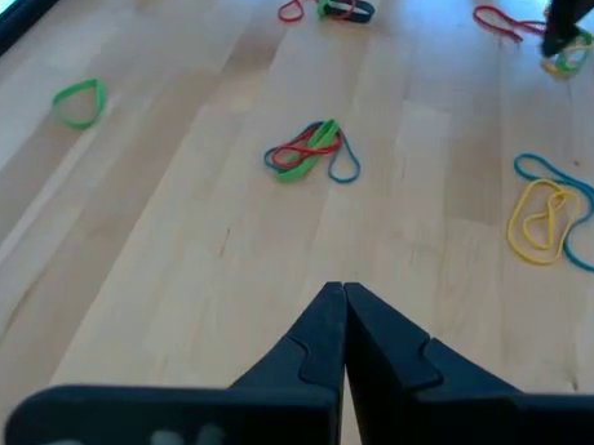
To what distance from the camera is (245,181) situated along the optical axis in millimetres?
356

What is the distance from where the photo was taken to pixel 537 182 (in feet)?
1.18

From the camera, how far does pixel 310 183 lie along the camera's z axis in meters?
0.35

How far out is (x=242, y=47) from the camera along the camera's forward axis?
1.510 ft

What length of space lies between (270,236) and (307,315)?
243 mm

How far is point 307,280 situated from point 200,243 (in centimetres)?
8.8

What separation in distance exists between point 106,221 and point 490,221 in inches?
12.10

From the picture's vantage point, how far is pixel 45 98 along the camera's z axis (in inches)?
16.20

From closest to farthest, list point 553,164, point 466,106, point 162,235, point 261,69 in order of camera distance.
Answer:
point 162,235 < point 553,164 < point 466,106 < point 261,69

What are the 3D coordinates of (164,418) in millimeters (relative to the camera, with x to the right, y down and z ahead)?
(-11, 17, 35)

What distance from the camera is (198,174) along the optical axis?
1.179 ft

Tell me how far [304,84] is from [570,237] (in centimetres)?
27.5

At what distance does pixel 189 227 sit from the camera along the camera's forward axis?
0.33 m

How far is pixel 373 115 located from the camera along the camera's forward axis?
0.40 metres

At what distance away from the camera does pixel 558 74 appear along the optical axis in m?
0.44

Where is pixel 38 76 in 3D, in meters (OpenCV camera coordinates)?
(-0.270, -0.152, 0.430)

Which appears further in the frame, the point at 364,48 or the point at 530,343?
the point at 364,48

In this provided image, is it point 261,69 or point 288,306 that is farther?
point 261,69

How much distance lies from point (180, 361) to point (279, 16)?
40.6 cm

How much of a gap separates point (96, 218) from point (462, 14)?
0.46 meters

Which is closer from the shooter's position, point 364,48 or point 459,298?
point 459,298

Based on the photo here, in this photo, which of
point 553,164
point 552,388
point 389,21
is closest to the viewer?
point 552,388

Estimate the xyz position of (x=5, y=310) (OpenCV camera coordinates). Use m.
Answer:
(-0.206, 0.062, 0.289)
